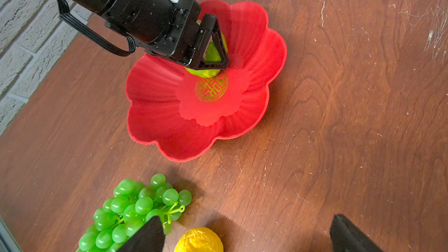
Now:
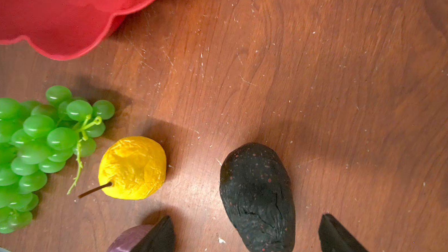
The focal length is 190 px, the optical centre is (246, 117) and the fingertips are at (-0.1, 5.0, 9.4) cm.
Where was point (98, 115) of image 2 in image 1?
[181, 204]
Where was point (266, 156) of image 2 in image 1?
out of view
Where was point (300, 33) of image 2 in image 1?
[348, 165]
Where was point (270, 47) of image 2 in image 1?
[323, 172]
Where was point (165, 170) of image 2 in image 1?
out of view
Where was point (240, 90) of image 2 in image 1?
[295, 204]
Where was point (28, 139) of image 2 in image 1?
[133, 214]
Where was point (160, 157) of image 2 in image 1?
out of view
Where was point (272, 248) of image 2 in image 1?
out of view
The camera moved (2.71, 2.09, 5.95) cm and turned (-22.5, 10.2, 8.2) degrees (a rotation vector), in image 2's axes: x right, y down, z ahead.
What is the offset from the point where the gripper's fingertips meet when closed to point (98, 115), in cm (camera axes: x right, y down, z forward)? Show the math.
Match in image 1: (181, 204)
Lens distortion: small
Without the rotation = (181, 204) rotated by (22.5, -10.2, -8.2) degrees = (157, 137)
Parallax in x = 157 − 98 = 59 px
Pixels from centre = 157 − 246 = -89 px
Depth = (focal length × move right − pixels from centre × move ahead) / parallax = (190 × 2.71 − (-89) × 5.95) / 59 = (514.9 − (-529.55)) / 59 = 1044.45 / 59 = 17.7 cm
Right of the camera = (x − centre x) × depth / focal length = (98 − 246) × 17.7 / 190 = -13.8 cm
Down from the camera = (y − centre y) × depth / focal length = (115 − 117) × 17.7 / 190 = -0.2 cm
Offset = (right, down, depth) − fingertips = (-13.8, -0.2, 17.7) − (-0.1, 5.0, 9.4) = (-13.7, -5.2, 8.3) cm
Would the fingertips close on that exact spot? no
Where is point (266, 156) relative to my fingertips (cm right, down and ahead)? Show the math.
Match in image 1: out of view, so can't triangulate
Depth ≈ 13.9 cm
Right of the camera ≈ 1.4 cm
Down from the camera ≈ 2.7 cm
Offset = (right, down, depth) − fingertips = (1.4, 2.7, 13.9) − (-0.1, 5.0, 9.4) = (1.5, -2.3, 4.5) cm
Would the fingertips close on that exact spot? no
